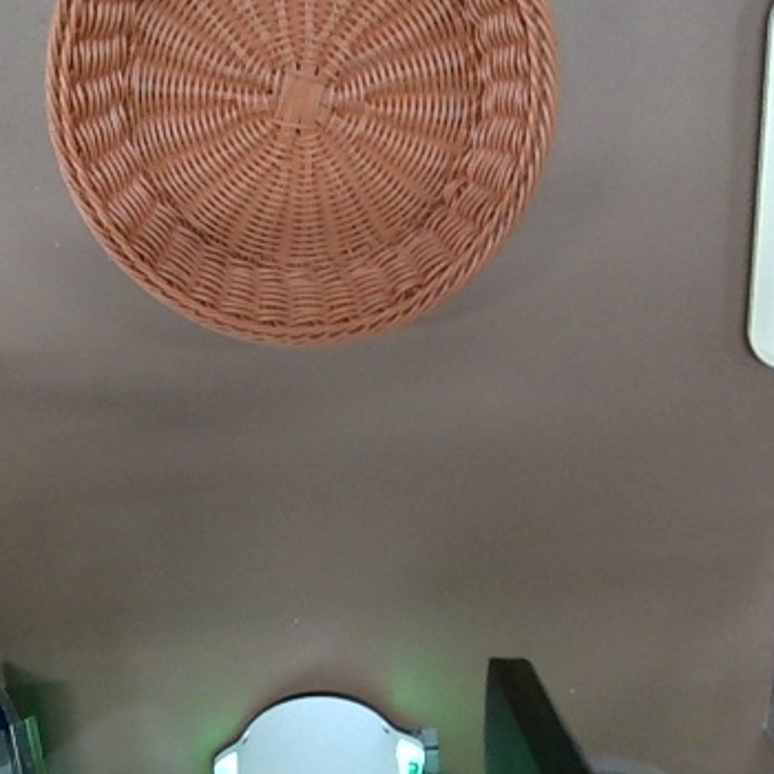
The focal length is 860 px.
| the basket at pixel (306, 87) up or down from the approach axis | Up. |
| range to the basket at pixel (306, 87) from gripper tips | 441 mm. |
